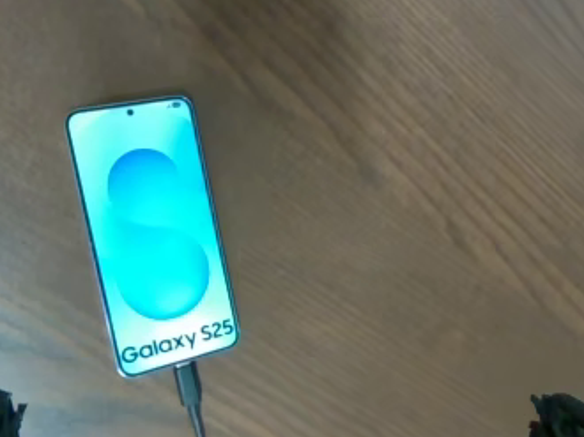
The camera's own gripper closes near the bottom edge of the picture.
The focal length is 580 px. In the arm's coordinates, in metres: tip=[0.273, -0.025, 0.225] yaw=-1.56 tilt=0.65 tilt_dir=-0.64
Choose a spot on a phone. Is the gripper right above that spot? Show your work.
Phone: at (133, 140)
Where the gripper would land: (91, 304)
Offset right in the picture ≈ 0.019 m
Offset up in the picture ≈ 0.088 m
Picture right, in the arm's axes = (cos(yaw), sin(yaw)) = (cos(-1.56), sin(-1.56)) = (0.011, -1.000)
Picture up, in the arm's axes = (-sin(yaw), cos(yaw)) = (1.000, 0.011)
Move = offset right × picture right + offset up × picture up = 0.019 × (0.011, -1.000) + 0.088 × (1.000, 0.011) = (0.088, -0.018) m
New position = tip + move = (0.273, -0.025) + (0.088, -0.018) = (0.361, -0.043) m
Distance to move = √(0.088² + (-0.018)²) = 0.090 m
Lined up (within 0.02 m)? 0.090 ≥ 0.02, so no
